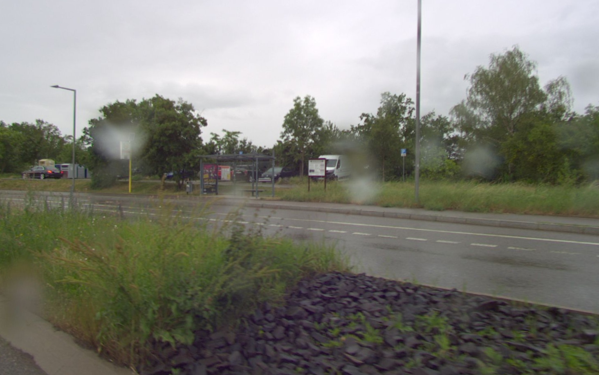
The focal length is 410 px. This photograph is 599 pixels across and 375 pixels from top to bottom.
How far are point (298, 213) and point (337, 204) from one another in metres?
2.63

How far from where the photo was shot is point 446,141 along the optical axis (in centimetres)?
5750

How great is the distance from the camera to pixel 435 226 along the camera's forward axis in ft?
38.7

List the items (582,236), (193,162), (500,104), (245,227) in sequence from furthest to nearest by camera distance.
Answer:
1. (500,104)
2. (193,162)
3. (245,227)
4. (582,236)

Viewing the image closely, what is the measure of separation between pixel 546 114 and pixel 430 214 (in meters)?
21.6

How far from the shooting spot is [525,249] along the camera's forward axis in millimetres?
8149

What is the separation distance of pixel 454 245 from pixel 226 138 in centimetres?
3966

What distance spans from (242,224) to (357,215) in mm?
4860

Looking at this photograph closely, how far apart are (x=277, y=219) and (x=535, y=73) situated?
31152 mm

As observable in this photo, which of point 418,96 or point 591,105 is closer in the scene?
point 418,96

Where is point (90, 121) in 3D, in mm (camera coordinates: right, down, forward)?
(-16387, -5016, 30887)

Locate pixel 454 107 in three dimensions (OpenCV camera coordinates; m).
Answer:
(13.37, -6.79, 35.98)

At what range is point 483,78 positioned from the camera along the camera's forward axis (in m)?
33.7

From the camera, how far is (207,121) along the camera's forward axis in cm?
2725

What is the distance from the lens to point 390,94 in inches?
2188

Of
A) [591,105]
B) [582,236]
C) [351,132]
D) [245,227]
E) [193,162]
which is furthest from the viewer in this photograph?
[351,132]

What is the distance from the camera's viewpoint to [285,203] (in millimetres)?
20309

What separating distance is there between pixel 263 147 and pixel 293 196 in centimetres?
2478

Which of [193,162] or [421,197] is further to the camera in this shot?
[193,162]

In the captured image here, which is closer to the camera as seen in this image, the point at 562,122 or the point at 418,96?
the point at 418,96

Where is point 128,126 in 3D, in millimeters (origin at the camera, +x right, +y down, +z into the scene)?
(-13482, -4657, 31401)

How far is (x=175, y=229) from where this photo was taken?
7414mm

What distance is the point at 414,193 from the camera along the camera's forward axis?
17.7 m
